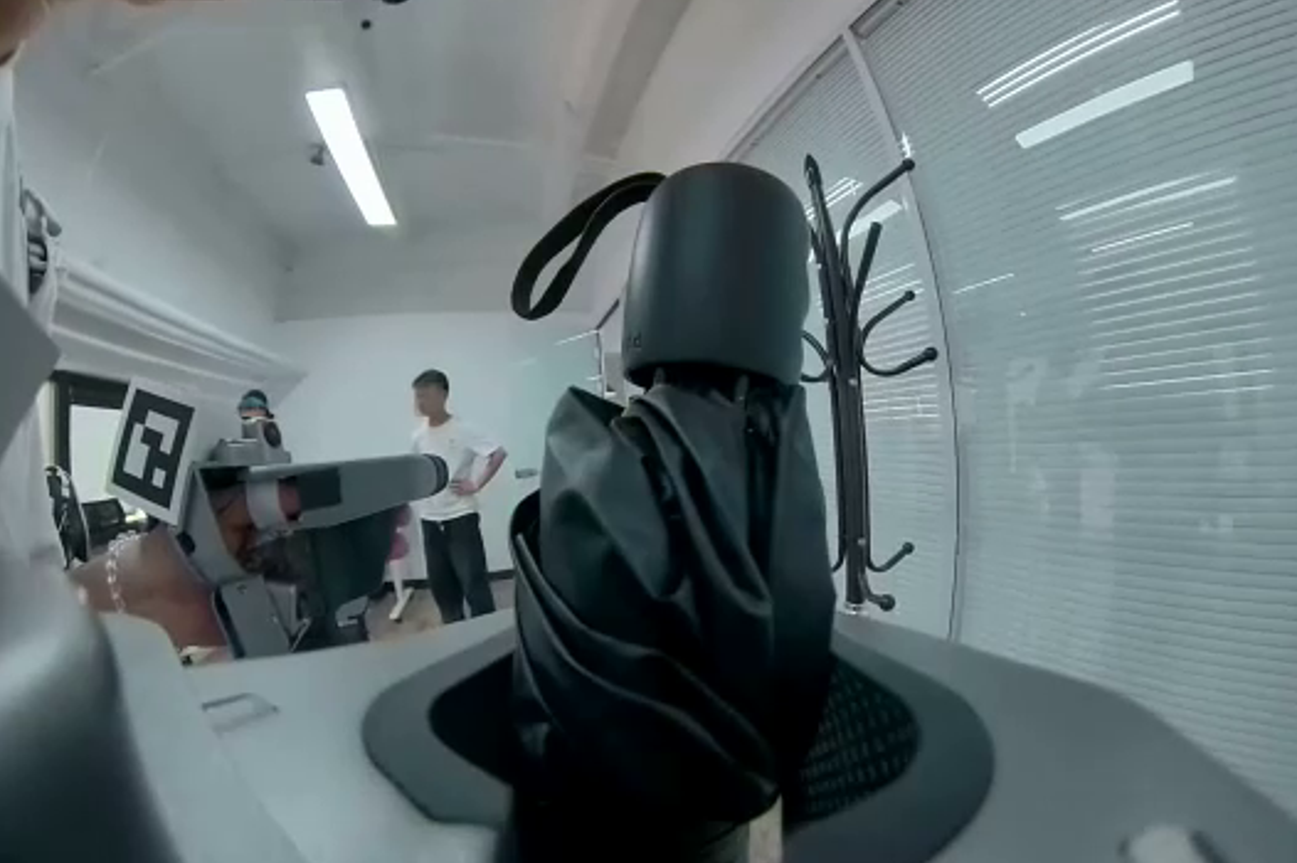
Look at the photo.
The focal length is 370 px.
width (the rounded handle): 5 centimetres
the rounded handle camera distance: 9 centimetres
